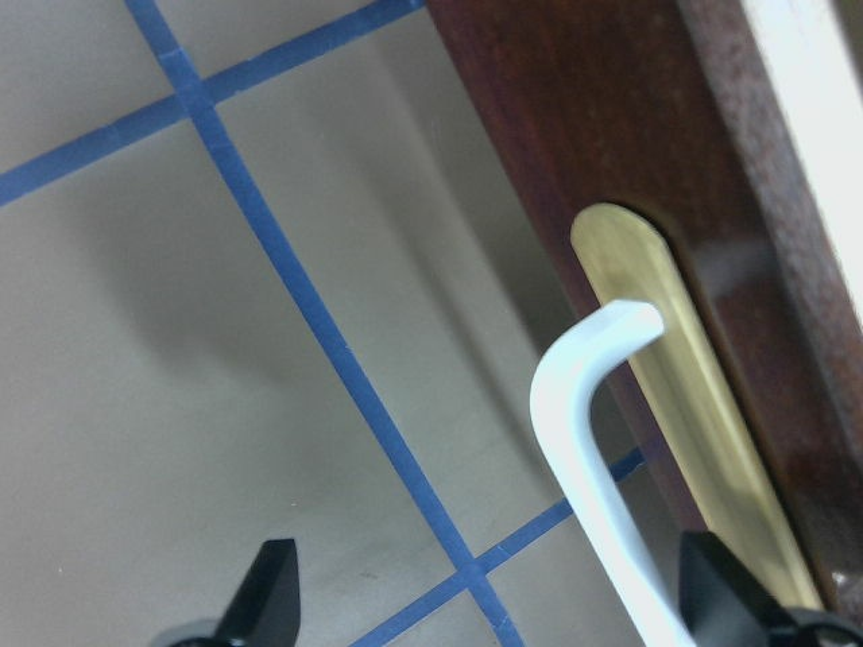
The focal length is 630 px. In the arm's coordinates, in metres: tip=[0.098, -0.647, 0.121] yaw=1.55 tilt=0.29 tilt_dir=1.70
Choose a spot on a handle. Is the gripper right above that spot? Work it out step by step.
Handle: at (598, 344)
Where the gripper would land: (385, 438)
Gap right in the picture ≈ 0.021 m
Gap up in the picture ≈ 0.054 m
Picture right, in the arm's axes = (cos(yaw), sin(yaw)) = (cos(1.55), sin(1.55)) = (0.021, 1.000)
Picture up, in the arm's axes = (-sin(yaw), cos(yaw)) = (-1.000, 0.021)
Move = gap right * picture right + gap up * picture up = 0.021 * (0.021, 1.000) + 0.054 * (-1.000, 0.021) = (-0.054, 0.022) m
New position = tip + move = (0.098, -0.647) + (-0.054, 0.022) = (0.044, -0.625) m
Length of the move = sqrt((-0.054)^2 + 0.022^2) = 0.058 m
Lined up (within 0.02 m)? 0.058 >= 0.02, so no
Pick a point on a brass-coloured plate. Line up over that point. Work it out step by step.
Brass-coloured plate: at (627, 262)
Where the gripper would land: (385, 438)
Gap right in the picture ≈ 0.027 m
Gap up in the picture ≈ 0.073 m
Picture right, in the arm's axes = (cos(yaw), sin(yaw)) = (cos(1.55), sin(1.55)) = (0.021, 1.000)
Picture up, in the arm's axes = (-sin(yaw), cos(yaw)) = (-1.000, 0.021)
Move = gap right * picture right + gap up * picture up = 0.027 * (0.021, 1.000) + 0.073 * (-1.000, 0.021) = (-0.072, 0.029) m
New position = tip + move = (0.098, -0.647) + (-0.072, 0.029) = (0.026, -0.618) m
Length of the move = sqrt((-0.072)^2 + 0.029^2) = 0.078 m
Lined up already (within 0.02 m)? 0.078 >= 0.02, so no
